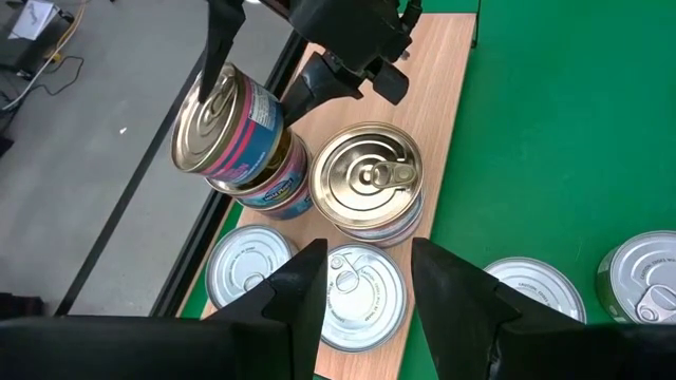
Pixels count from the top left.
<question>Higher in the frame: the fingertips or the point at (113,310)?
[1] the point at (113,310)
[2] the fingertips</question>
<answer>2</answer>
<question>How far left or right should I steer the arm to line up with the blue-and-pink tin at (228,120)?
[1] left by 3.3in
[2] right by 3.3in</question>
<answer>1</answer>
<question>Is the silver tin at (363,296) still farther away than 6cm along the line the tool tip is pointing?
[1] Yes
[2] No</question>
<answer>1</answer>
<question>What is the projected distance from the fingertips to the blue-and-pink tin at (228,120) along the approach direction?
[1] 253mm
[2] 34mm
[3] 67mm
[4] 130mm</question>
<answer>4</answer>
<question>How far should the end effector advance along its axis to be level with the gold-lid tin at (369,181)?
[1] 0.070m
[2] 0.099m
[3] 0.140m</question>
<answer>3</answer>
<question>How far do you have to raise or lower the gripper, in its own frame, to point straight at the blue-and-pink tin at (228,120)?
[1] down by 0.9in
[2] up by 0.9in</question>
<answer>2</answer>
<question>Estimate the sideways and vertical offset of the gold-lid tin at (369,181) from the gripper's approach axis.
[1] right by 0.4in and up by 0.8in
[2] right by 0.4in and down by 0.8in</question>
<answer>2</answer>
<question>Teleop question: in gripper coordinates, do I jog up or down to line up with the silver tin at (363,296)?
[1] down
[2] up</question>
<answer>1</answer>
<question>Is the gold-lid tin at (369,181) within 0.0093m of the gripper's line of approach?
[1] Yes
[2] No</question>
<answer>2</answer>
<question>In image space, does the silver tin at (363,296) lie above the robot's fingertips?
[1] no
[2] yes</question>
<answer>1</answer>
